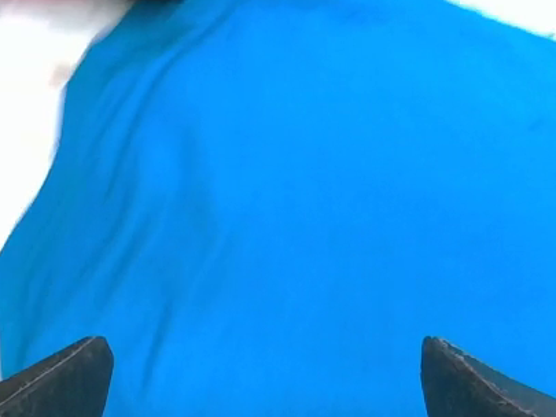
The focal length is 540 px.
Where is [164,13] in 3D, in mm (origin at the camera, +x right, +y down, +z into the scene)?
(-78, -133, 381)

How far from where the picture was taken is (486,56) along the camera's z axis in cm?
44.8

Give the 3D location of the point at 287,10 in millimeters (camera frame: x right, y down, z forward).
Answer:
(7, -145, 408)

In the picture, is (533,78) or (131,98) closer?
(131,98)

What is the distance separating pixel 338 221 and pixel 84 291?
177mm

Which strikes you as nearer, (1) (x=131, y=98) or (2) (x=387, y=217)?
(1) (x=131, y=98)

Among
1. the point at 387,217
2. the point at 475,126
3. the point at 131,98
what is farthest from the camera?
the point at 475,126

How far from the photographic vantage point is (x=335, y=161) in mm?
394

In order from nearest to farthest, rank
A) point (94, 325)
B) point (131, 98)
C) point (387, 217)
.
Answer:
point (94, 325)
point (131, 98)
point (387, 217)

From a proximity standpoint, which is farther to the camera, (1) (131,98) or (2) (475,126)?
(2) (475,126)

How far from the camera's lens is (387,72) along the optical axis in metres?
0.42

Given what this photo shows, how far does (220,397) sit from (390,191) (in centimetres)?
19.2

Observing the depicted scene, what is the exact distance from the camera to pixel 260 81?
39.1 centimetres

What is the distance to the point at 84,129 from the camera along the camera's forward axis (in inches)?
13.90

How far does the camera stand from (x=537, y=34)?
0.47 metres

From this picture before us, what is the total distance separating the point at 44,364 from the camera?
0.12 m

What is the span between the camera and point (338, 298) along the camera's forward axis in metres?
0.37

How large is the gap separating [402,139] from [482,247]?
10.5cm

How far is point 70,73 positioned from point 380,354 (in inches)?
11.13

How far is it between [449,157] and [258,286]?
0.18m

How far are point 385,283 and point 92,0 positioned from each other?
279 millimetres

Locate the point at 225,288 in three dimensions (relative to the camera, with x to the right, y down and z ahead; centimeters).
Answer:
(-3.5, 5.4, 35.5)

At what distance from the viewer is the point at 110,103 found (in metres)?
0.36
